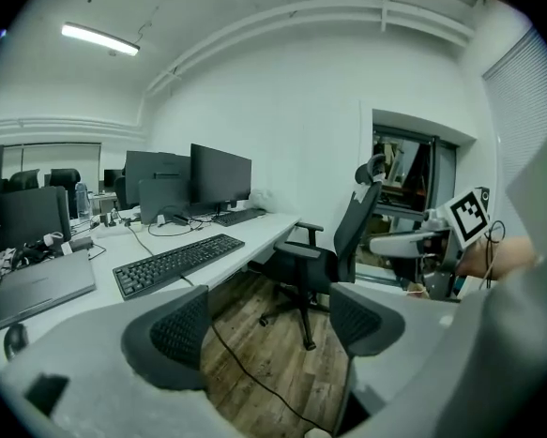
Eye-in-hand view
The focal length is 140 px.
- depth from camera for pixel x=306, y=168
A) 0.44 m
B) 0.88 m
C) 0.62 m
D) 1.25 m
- D
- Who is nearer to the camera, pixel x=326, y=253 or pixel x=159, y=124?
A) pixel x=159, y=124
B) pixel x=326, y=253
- B
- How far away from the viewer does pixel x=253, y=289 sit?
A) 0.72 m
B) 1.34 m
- B
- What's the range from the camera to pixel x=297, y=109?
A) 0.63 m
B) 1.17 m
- B
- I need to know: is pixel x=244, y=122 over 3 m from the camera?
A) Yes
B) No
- B
